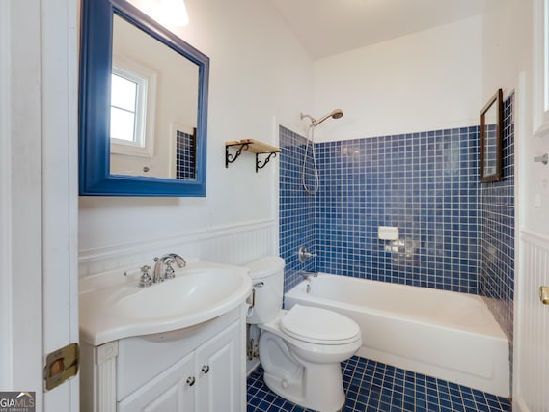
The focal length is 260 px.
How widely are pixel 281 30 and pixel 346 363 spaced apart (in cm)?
270

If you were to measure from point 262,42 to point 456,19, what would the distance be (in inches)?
66.8

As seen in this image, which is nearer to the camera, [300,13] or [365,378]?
[365,378]

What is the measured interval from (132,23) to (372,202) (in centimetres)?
225

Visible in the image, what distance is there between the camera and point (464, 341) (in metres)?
1.62

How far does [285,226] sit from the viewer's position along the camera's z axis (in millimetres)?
2203

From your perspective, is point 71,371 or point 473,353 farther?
point 473,353

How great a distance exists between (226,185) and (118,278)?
0.77 metres

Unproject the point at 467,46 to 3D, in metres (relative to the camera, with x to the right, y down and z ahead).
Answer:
(1.64, -1.35, 2.13)

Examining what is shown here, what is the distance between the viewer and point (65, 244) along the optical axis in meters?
0.44

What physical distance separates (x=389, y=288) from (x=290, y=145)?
5.34 ft

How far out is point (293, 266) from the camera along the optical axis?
2.34m

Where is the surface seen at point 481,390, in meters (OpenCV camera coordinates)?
(1.32, 1.17, 1.59)

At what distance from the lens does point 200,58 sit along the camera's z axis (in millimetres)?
1299

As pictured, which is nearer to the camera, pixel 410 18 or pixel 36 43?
pixel 36 43

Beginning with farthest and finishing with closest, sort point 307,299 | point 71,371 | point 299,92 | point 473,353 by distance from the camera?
point 299,92, point 307,299, point 473,353, point 71,371

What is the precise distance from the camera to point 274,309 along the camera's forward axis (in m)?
1.67

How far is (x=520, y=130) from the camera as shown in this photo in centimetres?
134

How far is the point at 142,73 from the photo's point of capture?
1.08 metres

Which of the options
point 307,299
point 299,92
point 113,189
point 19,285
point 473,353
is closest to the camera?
point 19,285

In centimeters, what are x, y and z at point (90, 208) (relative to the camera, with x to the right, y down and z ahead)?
(-66, 1, 95)

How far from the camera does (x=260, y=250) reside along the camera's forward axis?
73.8 inches

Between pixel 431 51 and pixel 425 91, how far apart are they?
35 cm
